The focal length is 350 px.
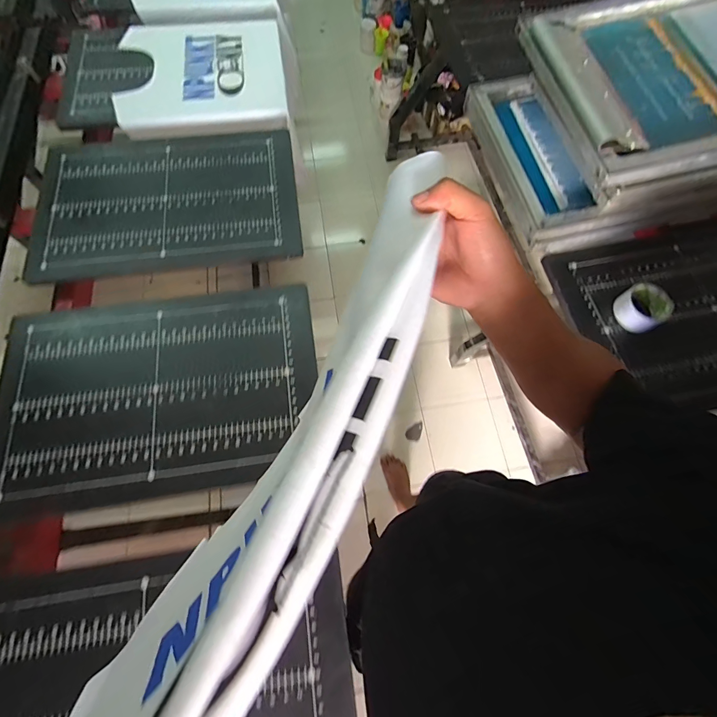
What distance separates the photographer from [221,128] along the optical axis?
968 mm

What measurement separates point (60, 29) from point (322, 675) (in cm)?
181.4

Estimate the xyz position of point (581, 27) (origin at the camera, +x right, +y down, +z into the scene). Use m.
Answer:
(0.516, -0.767, 0.811)

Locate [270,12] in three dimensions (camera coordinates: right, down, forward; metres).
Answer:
(-0.305, -1.193, 1.208)

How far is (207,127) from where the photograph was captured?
38.32 inches

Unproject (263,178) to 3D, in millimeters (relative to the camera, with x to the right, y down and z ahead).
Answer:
(-240, -455, 883)

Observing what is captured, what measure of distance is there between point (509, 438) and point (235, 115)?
1571 mm

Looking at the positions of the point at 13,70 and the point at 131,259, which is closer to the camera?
the point at 131,259

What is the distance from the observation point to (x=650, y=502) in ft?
1.085

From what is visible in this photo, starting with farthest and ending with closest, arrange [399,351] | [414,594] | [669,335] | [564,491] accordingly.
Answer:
[669,335] → [414,594] → [564,491] → [399,351]

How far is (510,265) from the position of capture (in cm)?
29.0

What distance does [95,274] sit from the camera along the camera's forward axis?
30.26 inches

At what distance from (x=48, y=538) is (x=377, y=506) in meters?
1.052

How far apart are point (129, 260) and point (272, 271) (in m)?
0.973

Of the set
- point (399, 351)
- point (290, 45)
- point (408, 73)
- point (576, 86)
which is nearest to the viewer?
point (399, 351)

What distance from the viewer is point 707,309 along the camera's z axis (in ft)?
2.525

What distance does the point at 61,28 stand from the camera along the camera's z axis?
3.549 ft

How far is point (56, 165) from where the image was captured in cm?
88.6

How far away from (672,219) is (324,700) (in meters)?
1.598

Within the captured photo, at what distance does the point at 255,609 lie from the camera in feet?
0.573

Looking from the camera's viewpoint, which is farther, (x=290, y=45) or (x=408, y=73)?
(x=408, y=73)

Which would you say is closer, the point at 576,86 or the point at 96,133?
the point at 576,86

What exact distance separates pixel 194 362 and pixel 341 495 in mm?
598
